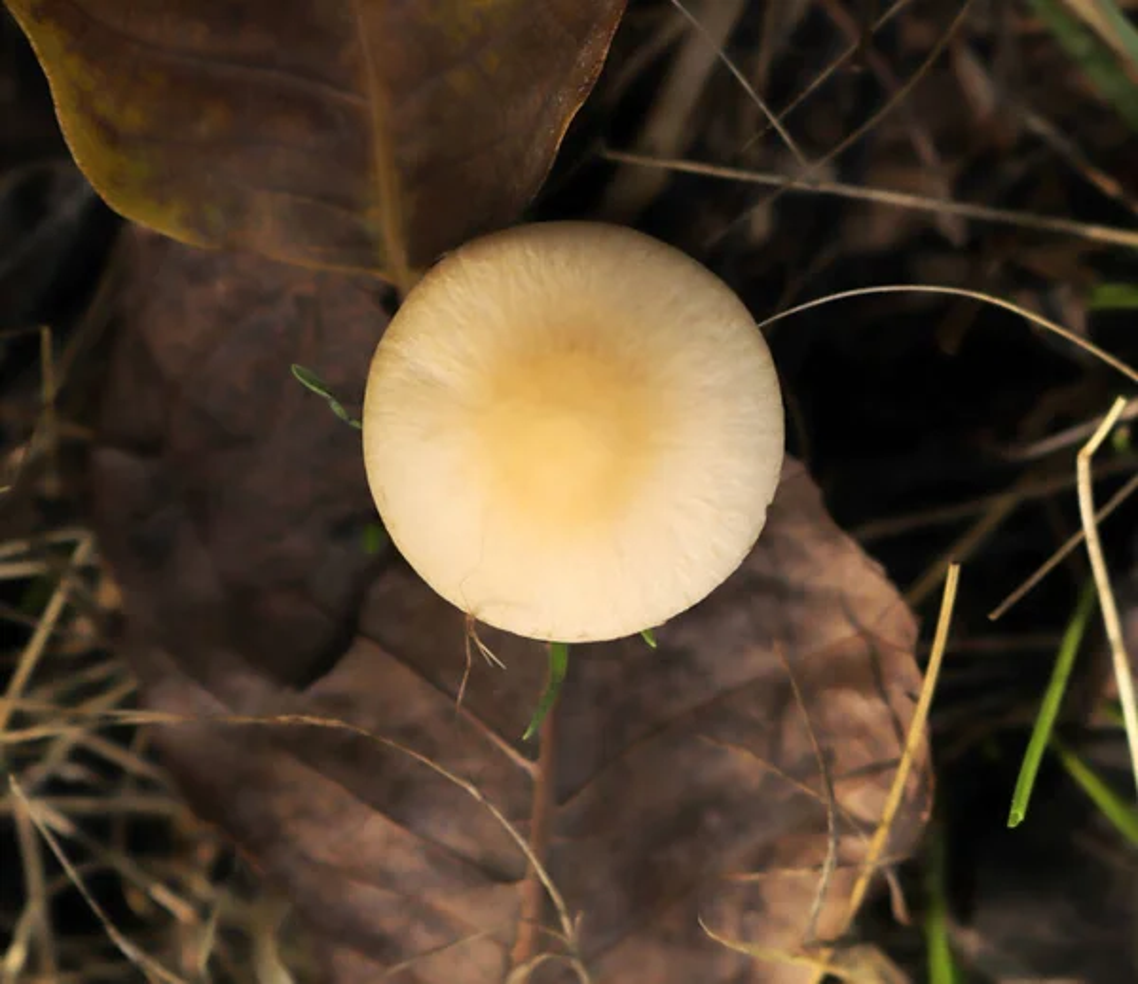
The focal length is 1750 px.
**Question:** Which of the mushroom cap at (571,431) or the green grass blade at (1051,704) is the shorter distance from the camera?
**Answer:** mushroom cap

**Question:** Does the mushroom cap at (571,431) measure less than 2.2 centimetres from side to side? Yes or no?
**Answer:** no

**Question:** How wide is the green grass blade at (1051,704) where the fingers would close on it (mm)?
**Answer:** 2

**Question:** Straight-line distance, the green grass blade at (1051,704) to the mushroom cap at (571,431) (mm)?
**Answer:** 65

